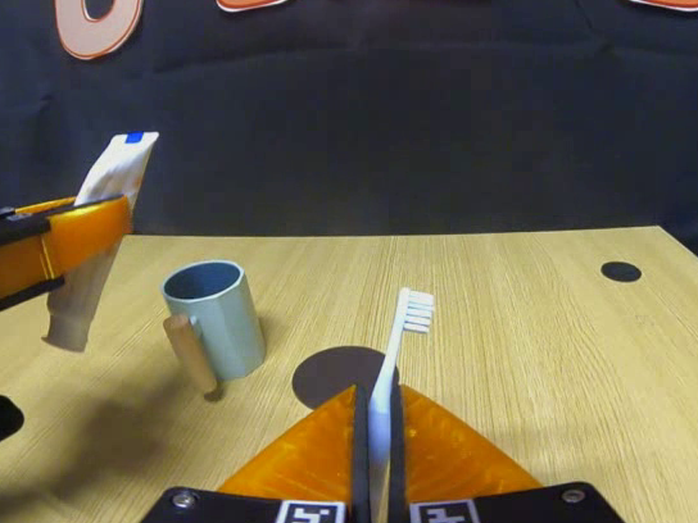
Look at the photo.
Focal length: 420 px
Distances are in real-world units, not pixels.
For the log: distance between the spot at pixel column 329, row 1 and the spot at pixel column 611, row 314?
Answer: Approx. 0.511 m
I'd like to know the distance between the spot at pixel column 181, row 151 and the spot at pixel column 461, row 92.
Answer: Approx. 0.431 m
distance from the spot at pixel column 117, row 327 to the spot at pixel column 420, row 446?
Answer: Approx. 0.427 m
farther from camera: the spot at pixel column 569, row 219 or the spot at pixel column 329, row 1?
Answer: The spot at pixel column 569, row 219
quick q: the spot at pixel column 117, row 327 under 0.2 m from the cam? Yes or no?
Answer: No
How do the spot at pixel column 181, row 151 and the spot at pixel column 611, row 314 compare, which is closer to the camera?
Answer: The spot at pixel column 611, row 314
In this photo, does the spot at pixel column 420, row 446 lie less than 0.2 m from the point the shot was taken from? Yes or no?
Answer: Yes
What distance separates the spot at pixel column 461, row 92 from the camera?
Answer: Approx. 0.442 m
